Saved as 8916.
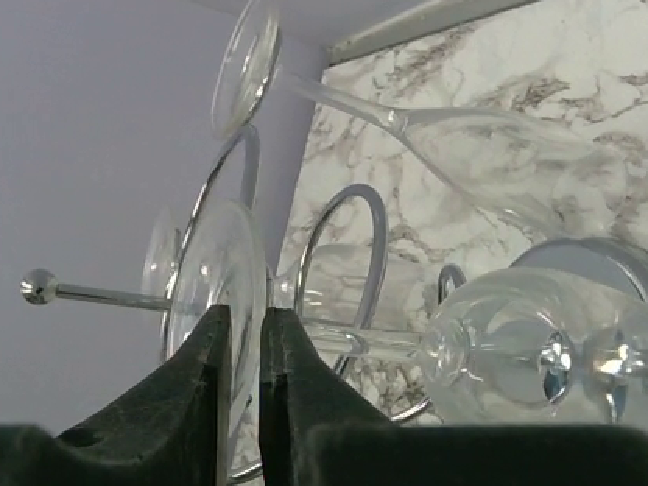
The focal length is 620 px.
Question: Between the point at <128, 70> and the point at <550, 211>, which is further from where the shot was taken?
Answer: point at <128, 70>

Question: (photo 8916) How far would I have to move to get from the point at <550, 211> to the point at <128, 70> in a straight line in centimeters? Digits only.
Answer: 55.6

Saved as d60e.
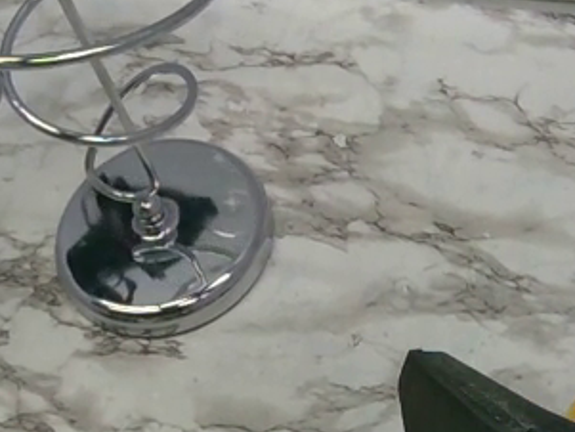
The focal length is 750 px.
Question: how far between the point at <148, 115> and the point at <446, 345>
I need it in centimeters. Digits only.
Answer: 28.2

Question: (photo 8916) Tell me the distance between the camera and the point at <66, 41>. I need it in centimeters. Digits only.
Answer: 72.3

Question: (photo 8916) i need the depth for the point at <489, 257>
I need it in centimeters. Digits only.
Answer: 46.3

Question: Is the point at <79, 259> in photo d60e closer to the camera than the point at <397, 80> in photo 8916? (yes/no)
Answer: Yes

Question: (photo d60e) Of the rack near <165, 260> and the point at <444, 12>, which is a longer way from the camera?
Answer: point at <444, 12>

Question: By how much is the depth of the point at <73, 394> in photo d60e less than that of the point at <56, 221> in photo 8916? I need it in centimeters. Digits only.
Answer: 29.5

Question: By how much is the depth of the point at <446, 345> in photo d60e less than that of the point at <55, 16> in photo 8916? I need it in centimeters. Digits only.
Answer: 28.3

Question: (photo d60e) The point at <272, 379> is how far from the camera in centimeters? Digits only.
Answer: 43.4

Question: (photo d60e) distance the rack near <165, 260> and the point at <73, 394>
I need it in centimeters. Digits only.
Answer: 10.0

